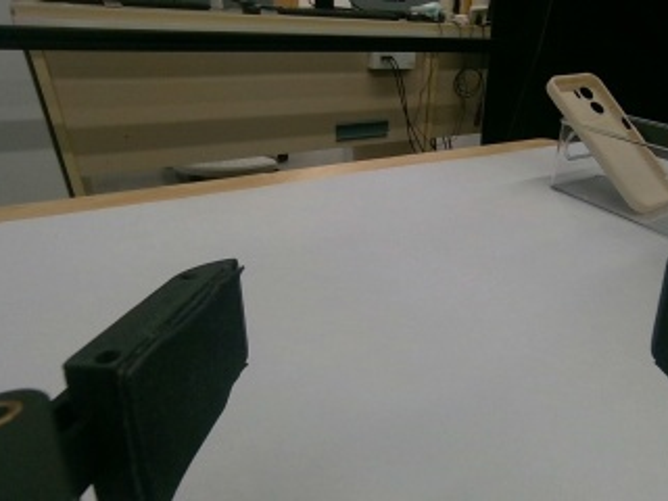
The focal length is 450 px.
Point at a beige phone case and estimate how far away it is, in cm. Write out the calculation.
Pixel: (585, 101)
Edges: (566, 75), (661, 207)
Size in the image = √((661 - 566)² + (207 - 75)²) = 163 px
Physical size ≈ 17.1 cm
Depth = focal length · physical size / size in the image = 450 · 17.1 / 163 = 47.2 cm
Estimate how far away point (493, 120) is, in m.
1.58
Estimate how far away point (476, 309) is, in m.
0.28
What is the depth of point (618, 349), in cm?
25.5
